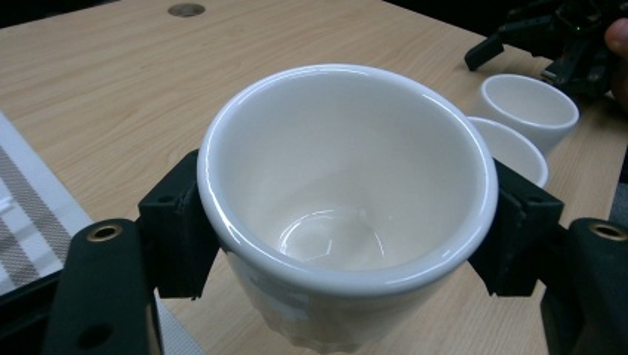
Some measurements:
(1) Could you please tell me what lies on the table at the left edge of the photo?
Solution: A striped grey and white cloth or mat lies on the table at the left edge.
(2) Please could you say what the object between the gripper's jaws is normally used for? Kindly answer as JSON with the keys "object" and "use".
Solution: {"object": "white cup", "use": "holding drinks"}
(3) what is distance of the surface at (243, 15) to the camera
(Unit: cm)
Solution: I'd estimate 44.0 cm.
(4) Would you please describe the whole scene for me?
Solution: A black gripper has its jaws on either side of a white cup above a light wood-grain table. Two more white cups are at the right, near another black device and part of a person's hand. A striped cloth or mat lies at the left edge.
